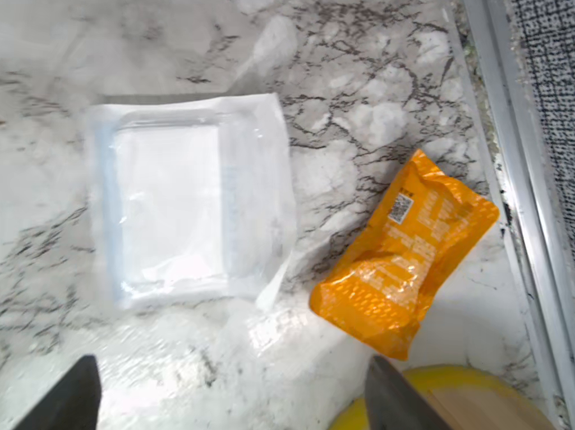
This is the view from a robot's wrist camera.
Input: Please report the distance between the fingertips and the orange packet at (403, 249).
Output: 0.129 meters
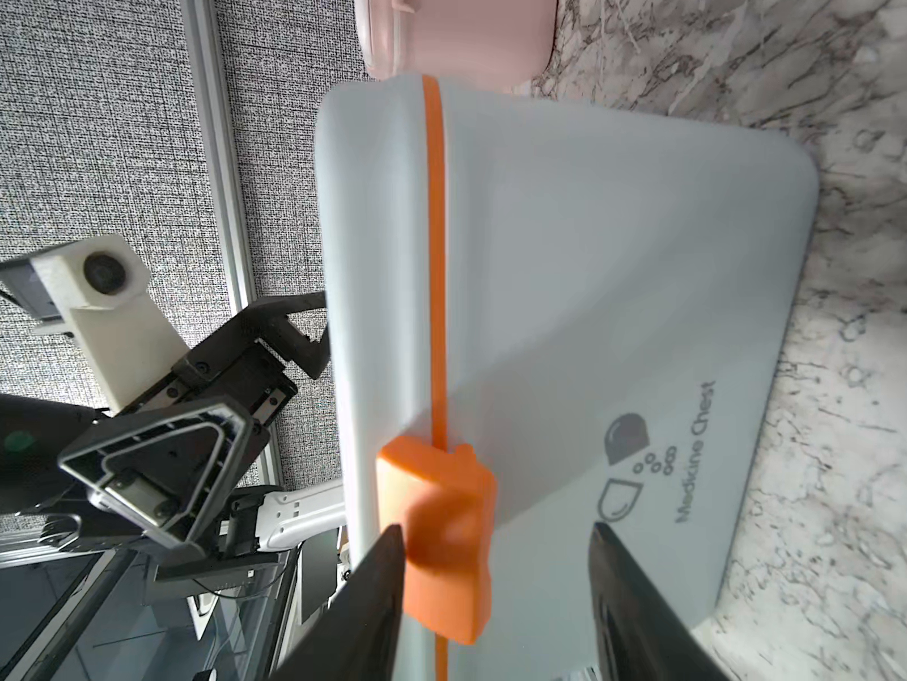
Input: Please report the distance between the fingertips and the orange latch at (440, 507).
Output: 0.020 meters
